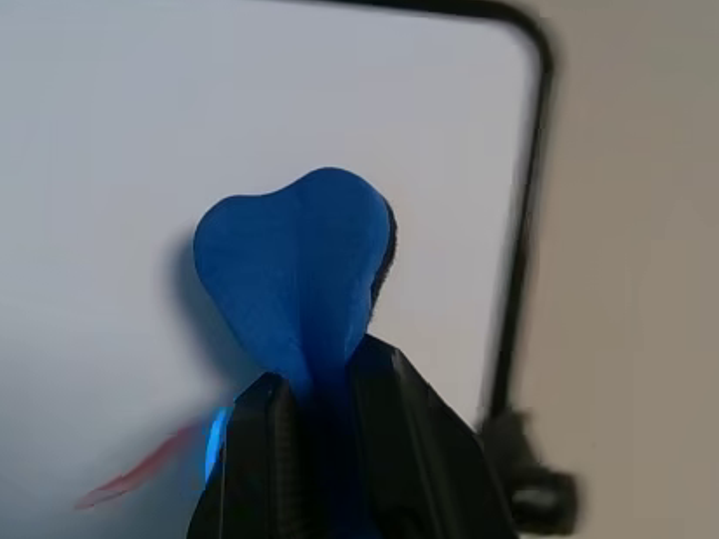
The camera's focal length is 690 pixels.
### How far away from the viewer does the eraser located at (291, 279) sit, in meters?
0.130 m

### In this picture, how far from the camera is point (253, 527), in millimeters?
83 mm

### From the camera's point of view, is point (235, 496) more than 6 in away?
no

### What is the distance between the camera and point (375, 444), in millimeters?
93 mm

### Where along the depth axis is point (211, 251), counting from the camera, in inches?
5.4 in

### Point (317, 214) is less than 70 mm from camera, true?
no

